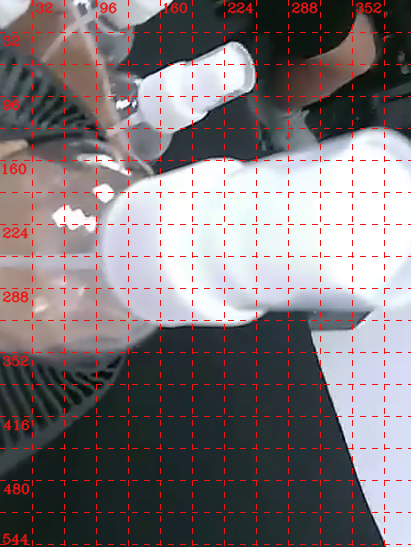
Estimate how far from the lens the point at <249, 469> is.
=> 36.5 centimetres
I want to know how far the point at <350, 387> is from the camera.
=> 77.0 centimetres
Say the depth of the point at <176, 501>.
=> 32.3 centimetres
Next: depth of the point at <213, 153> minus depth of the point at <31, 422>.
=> 28.7 centimetres
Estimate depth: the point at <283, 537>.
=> 38.1 centimetres
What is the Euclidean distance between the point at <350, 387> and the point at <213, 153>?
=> 49.8 centimetres
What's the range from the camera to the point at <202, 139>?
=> 37.4 centimetres
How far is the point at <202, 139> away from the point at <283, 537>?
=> 27.9 centimetres
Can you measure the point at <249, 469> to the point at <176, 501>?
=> 6.3 centimetres
